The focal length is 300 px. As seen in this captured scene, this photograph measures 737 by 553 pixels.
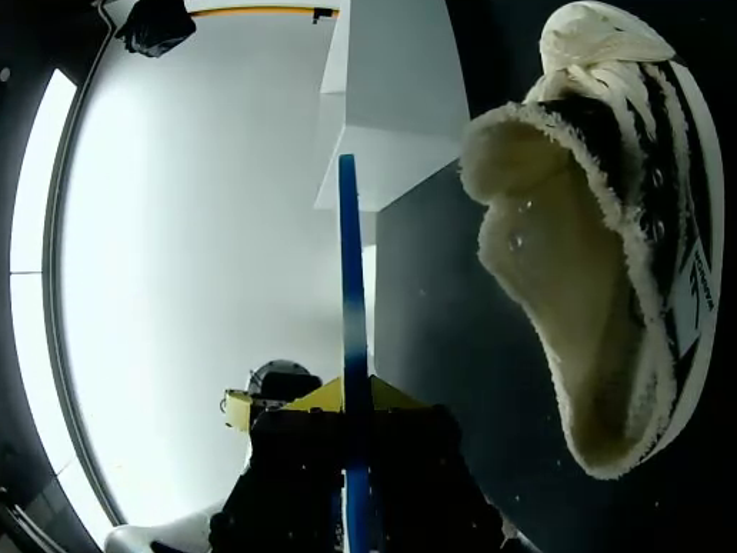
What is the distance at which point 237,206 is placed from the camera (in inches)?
53.13

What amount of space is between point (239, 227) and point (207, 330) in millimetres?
542

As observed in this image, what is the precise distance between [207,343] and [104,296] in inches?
27.23

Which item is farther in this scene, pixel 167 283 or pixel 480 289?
pixel 167 283

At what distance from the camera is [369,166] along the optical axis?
1.204 ft

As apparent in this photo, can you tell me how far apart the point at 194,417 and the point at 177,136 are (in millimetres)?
1527

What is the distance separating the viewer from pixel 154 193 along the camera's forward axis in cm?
122.9

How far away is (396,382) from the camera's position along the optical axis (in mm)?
538

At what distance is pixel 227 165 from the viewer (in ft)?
4.321

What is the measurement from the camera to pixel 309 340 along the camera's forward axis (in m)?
1.480

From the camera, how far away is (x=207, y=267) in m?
1.332

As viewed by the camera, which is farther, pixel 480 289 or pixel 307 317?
pixel 307 317

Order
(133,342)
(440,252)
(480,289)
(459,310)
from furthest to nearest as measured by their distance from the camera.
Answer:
1. (133,342)
2. (440,252)
3. (459,310)
4. (480,289)

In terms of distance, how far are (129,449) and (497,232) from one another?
218.7 centimetres

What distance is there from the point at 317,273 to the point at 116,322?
1183mm

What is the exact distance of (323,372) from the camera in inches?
59.70

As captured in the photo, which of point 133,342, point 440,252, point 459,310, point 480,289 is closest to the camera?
point 480,289

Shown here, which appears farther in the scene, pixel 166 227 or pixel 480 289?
pixel 166 227

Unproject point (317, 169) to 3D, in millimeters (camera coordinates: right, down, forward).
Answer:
(-109, -231, 617)

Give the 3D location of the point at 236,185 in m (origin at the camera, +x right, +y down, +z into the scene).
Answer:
(-0.649, -0.451, 1.339)

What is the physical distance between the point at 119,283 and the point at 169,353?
1.556 ft

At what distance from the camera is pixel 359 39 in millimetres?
256

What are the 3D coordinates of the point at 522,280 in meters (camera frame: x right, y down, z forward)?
(0.068, 0.002, 0.121)
